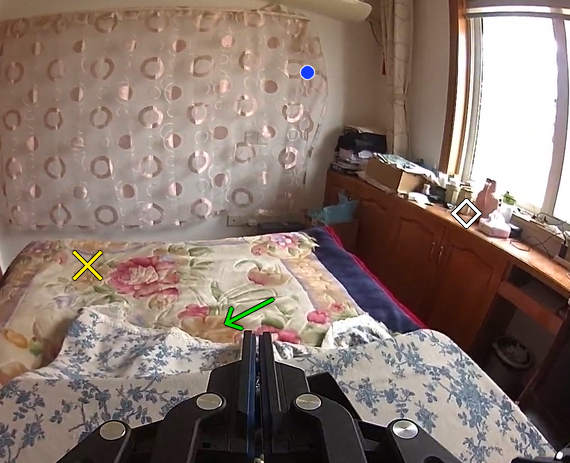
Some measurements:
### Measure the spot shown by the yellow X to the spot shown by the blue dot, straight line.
Approximately 1.854 m.

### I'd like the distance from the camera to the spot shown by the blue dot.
Approximately 2.000 m.

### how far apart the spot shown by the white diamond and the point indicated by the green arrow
Approximately 1.461 m.

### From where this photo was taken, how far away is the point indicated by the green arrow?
Approximately 0.859 m.

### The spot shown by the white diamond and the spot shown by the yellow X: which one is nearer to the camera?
The spot shown by the yellow X.

